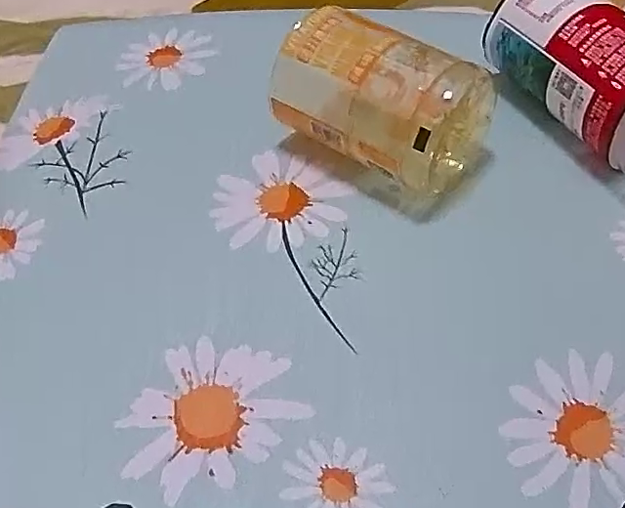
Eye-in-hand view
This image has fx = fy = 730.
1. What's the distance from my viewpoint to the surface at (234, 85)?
35.8 centimeters
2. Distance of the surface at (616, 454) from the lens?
22.8 centimeters
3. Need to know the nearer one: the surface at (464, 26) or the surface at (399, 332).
the surface at (399, 332)
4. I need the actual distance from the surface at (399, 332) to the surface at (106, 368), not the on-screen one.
10.8 centimeters
